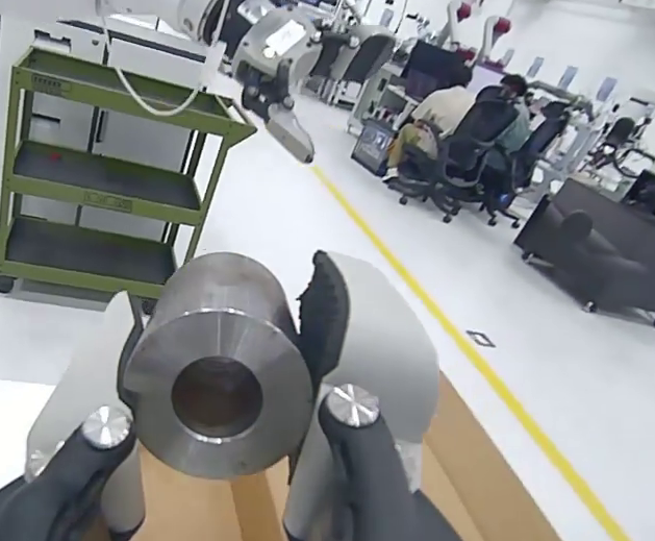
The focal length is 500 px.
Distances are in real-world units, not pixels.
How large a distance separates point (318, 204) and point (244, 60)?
8.692 feet

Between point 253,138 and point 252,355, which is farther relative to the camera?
point 253,138

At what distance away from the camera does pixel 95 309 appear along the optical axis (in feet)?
5.16

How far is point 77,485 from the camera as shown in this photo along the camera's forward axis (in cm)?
7.0

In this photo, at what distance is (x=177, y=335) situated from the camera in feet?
0.30

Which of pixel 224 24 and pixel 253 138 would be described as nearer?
pixel 224 24

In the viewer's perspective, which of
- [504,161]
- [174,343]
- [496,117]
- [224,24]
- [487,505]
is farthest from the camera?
[504,161]

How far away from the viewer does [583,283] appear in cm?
313.1

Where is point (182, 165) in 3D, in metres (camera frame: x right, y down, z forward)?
(-0.512, -0.373, 1.722)

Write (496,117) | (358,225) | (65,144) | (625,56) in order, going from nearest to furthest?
(65,144) < (358,225) < (496,117) < (625,56)

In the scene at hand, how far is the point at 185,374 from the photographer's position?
9.5 cm

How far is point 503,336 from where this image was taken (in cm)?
259.7

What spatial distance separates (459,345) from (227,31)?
2125 mm

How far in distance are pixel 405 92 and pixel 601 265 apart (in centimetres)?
188.4

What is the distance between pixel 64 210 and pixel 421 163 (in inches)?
101.18

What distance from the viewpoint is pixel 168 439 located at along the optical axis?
0.09 metres

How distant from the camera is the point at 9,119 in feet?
4.01

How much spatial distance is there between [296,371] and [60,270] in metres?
1.61

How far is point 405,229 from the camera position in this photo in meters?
3.30

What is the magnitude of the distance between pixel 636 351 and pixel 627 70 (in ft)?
13.62

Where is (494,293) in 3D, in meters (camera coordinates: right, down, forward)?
(0.895, 0.134, 2.994)

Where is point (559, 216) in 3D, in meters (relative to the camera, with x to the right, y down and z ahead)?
(1.365, -0.317, 3.337)

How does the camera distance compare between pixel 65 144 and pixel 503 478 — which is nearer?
pixel 503 478
